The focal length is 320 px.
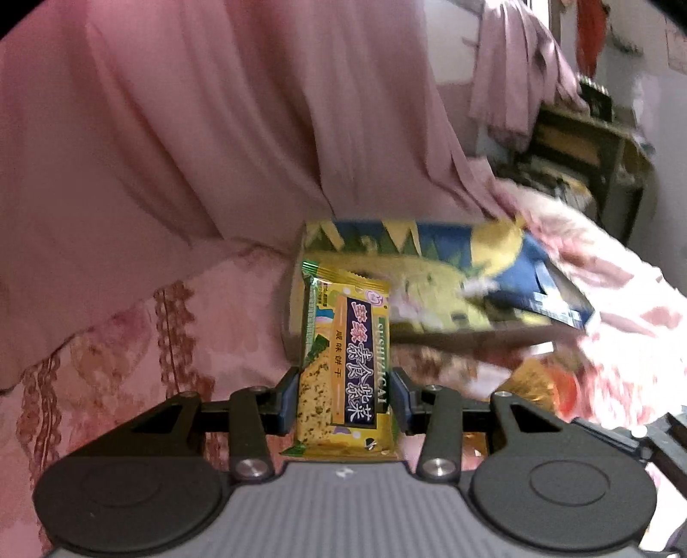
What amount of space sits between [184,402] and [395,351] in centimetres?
17.8

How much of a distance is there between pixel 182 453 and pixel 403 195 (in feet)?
1.956

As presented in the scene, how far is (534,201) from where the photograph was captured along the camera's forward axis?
53.4cm

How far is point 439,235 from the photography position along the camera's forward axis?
474 mm

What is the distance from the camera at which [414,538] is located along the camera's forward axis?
4.1cm

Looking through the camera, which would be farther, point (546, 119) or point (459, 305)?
point (546, 119)

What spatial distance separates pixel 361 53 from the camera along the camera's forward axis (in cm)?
44.7

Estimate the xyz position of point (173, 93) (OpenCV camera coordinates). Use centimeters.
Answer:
(-21.8, -25.9, 29.7)

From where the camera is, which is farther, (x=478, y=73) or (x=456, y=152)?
(x=478, y=73)

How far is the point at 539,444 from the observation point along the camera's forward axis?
0.062 metres

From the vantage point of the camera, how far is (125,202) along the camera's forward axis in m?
0.368

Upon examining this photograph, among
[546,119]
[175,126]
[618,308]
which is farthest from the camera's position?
[546,119]

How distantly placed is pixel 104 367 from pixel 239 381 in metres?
0.149

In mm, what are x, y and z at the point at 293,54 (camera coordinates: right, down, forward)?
(-77, -358, 361)

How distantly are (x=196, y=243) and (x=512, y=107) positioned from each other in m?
0.809

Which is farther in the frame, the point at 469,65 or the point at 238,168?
the point at 469,65

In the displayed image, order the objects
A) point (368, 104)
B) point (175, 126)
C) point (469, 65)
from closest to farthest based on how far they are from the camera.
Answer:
point (175, 126)
point (368, 104)
point (469, 65)

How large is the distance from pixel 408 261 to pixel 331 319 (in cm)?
30.3

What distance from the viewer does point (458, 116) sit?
2.292 feet

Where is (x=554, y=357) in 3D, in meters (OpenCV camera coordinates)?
(0.203, 0.057, 0.259)

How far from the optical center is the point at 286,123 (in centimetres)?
45.4

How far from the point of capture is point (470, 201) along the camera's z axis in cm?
57.4

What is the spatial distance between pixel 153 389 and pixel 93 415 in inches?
2.65
